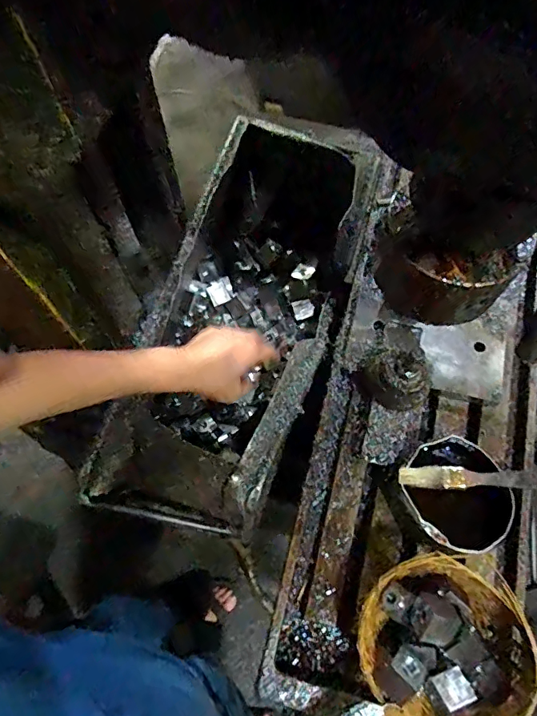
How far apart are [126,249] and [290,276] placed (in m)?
0.266

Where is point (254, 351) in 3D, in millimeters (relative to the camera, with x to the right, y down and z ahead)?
(-15, -6, 507)

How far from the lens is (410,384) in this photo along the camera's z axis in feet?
1.521

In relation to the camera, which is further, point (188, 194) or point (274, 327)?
point (274, 327)

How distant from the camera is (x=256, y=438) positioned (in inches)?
20.31

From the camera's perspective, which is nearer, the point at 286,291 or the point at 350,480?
the point at 350,480

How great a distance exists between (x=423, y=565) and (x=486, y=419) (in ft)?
0.662

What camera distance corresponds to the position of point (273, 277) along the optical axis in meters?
0.732

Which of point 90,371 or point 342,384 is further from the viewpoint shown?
point 342,384

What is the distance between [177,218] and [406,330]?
0.339m

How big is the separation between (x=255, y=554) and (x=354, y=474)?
2.827 ft

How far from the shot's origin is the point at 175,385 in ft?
1.516

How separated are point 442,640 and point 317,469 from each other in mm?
199

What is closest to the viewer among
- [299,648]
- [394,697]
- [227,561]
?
[394,697]

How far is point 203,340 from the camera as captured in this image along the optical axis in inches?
19.92

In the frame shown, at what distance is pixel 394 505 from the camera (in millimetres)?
515

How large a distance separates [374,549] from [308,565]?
7.2 centimetres

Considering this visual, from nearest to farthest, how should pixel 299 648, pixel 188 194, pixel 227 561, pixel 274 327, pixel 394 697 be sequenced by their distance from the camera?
pixel 394 697 < pixel 299 648 < pixel 188 194 < pixel 274 327 < pixel 227 561

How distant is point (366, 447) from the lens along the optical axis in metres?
0.504

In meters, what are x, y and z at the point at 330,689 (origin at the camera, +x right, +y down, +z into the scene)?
(0.059, 0.314, 0.449)

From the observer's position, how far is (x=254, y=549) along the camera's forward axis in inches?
50.56

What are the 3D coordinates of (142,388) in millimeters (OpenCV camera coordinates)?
(-117, 28, 448)

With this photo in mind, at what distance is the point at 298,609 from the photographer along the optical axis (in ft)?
1.603
